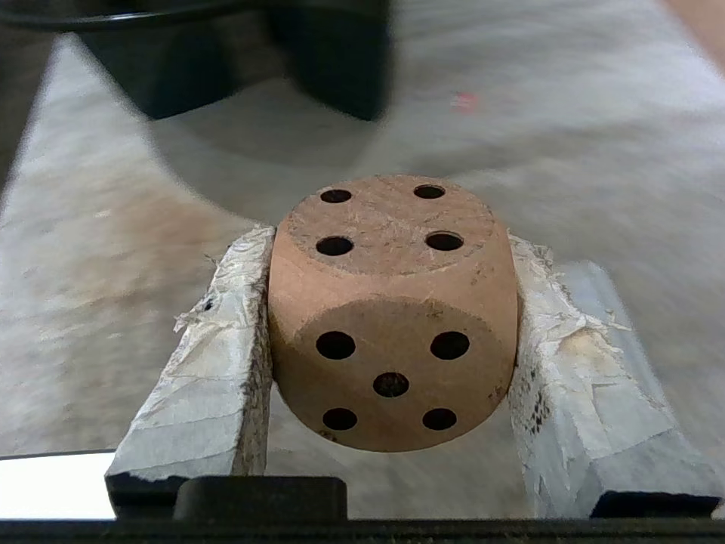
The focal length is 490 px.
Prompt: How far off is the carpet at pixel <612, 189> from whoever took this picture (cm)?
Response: 85.1cm

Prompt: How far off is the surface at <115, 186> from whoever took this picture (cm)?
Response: 98.4cm

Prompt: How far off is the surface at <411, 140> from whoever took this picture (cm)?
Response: 96.0cm

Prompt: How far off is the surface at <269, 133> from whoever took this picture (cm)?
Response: 101.4cm

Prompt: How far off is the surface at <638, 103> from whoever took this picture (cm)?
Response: 94.9cm

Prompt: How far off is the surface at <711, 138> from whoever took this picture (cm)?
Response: 88.8cm

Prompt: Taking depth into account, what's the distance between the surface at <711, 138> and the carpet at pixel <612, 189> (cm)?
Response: 21.9cm

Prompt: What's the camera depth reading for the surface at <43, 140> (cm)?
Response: 108.6cm

